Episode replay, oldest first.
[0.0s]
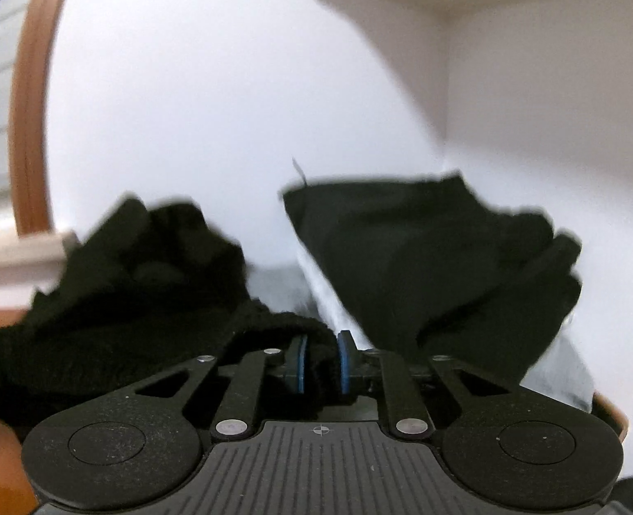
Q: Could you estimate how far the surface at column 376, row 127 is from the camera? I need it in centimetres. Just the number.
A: 40.7
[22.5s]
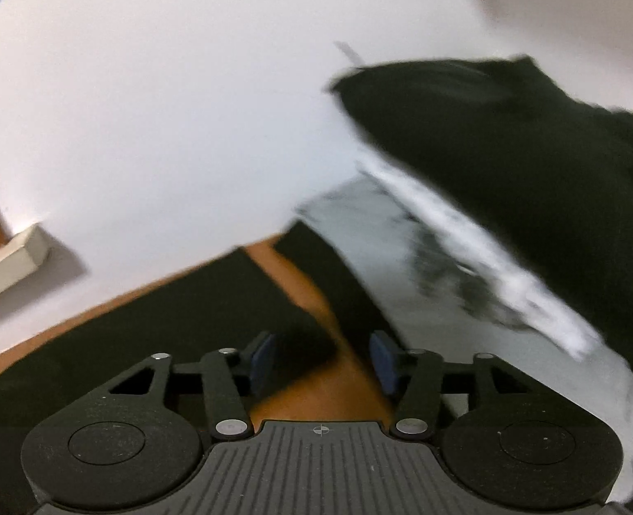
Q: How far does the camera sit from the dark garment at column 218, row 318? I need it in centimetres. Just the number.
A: 21.3
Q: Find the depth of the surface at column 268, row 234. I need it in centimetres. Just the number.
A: 31.0
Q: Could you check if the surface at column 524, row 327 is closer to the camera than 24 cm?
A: Yes.
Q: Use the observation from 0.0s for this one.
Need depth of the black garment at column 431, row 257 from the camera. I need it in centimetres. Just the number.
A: 20.0
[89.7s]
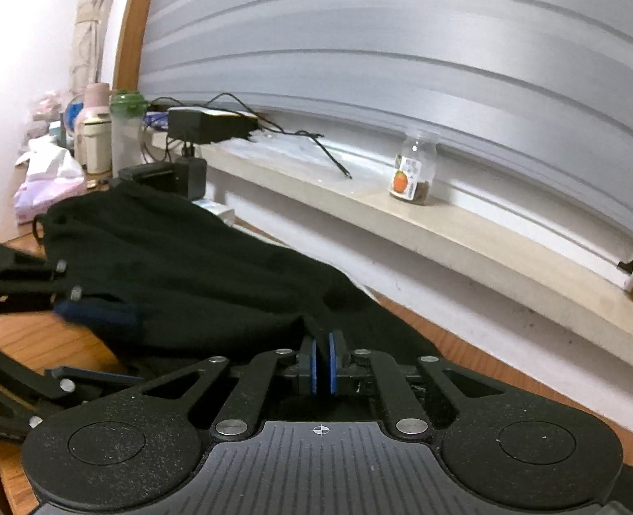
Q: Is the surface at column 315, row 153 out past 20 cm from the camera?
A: Yes.
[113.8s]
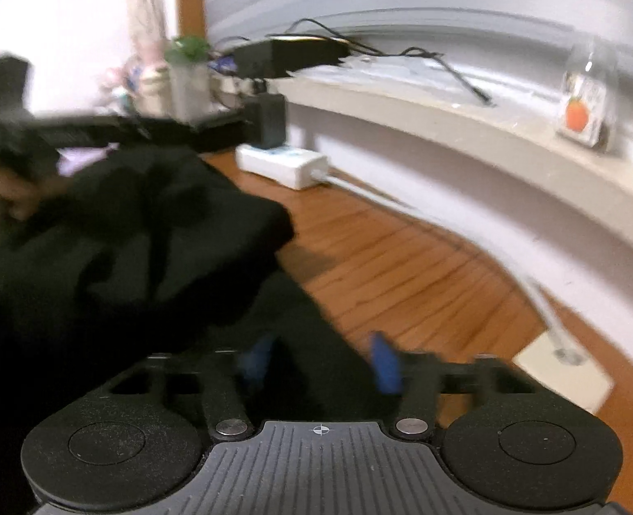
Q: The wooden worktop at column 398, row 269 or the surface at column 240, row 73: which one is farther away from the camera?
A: surface at column 240, row 73
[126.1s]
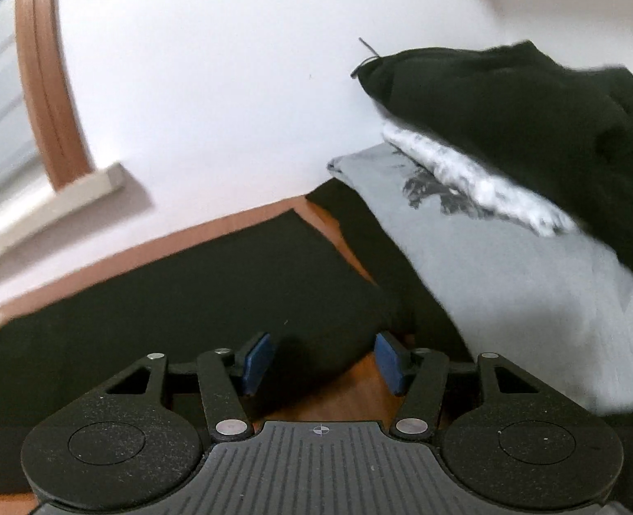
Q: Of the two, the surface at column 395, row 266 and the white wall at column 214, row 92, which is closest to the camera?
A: surface at column 395, row 266
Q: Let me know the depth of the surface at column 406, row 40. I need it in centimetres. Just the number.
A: 30.3
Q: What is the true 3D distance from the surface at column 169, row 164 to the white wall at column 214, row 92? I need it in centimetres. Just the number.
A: 9.8
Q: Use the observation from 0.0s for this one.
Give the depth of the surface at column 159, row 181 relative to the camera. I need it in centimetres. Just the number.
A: 34.5
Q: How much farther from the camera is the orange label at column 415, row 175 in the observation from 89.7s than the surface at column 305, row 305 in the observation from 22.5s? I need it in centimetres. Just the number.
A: 8.5
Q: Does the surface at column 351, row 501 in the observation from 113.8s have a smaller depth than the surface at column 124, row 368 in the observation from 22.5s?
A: Yes.
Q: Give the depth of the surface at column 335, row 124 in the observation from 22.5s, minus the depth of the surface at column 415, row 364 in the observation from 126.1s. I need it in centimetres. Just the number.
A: 18.1
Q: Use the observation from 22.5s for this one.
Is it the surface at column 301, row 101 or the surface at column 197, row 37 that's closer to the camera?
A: surface at column 197, row 37
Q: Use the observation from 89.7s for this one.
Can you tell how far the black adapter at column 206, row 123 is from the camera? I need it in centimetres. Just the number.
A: 46.5
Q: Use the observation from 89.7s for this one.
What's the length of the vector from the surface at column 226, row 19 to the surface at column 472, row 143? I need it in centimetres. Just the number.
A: 57.0
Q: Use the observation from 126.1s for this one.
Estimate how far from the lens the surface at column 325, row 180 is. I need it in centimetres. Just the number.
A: 37.4
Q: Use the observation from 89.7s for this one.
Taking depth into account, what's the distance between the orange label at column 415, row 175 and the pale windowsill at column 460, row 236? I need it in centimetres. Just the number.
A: 8.9
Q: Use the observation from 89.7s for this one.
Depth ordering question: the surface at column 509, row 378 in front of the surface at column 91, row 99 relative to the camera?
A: Yes.
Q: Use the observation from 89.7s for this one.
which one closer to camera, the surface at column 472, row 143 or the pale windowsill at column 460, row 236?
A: pale windowsill at column 460, row 236
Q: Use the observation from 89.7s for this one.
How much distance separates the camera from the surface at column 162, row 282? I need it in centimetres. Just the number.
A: 24.7
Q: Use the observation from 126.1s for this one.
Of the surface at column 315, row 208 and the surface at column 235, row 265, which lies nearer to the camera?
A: surface at column 235, row 265
